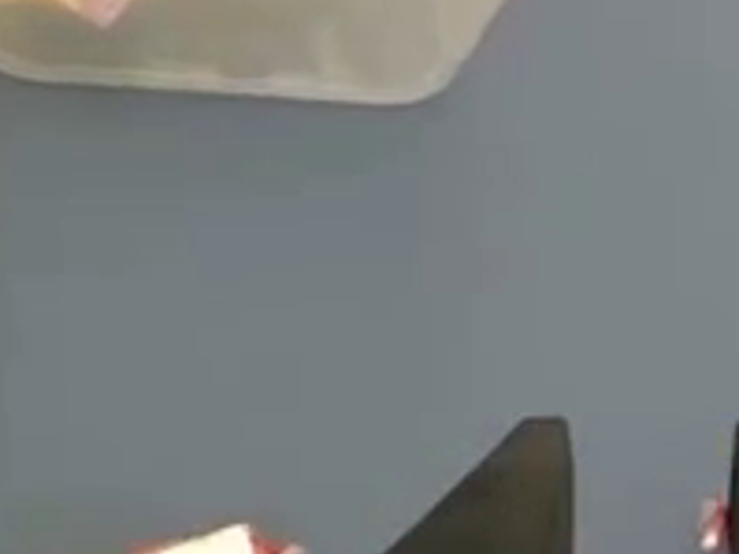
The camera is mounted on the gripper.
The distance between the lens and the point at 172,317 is 26.2 cm.
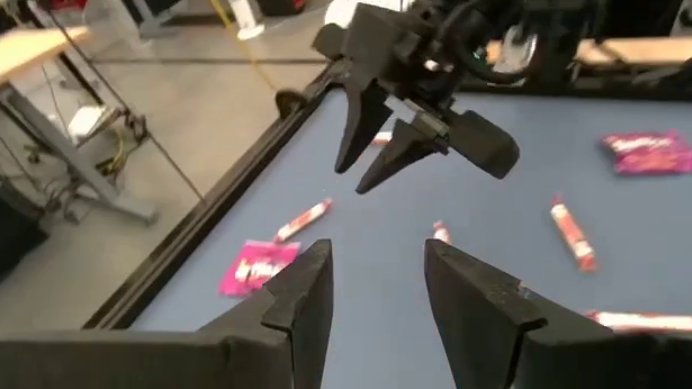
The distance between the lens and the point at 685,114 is 44.1 cm.
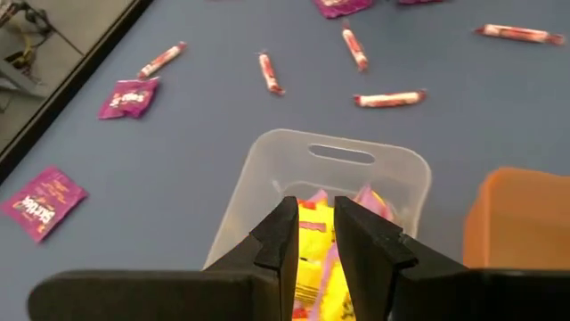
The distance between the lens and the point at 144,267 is 29.7 cm.
